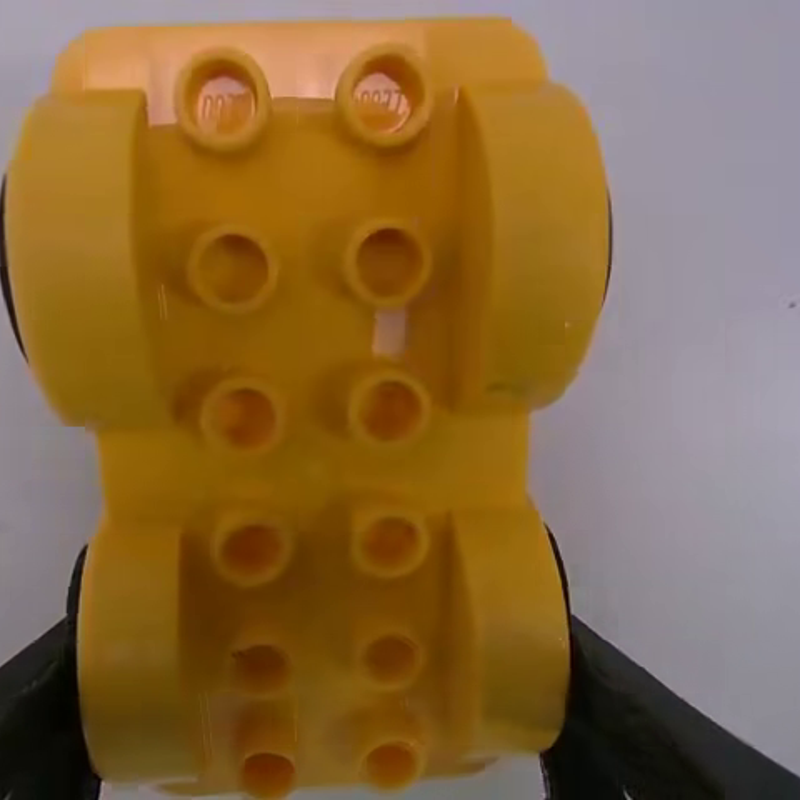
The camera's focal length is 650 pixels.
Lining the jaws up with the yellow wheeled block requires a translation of one millimetre left and fifty-eight millimetres up.
